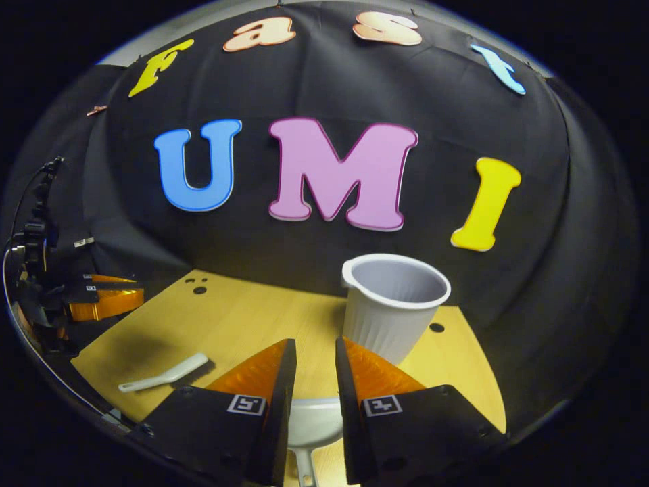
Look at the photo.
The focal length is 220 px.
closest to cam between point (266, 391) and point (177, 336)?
point (266, 391)

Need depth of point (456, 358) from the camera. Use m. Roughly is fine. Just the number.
0.43

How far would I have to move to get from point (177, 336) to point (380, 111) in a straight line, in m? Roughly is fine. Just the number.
0.82

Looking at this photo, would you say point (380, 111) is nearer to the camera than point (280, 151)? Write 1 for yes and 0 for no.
1

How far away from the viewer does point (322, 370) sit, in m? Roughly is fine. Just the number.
0.41

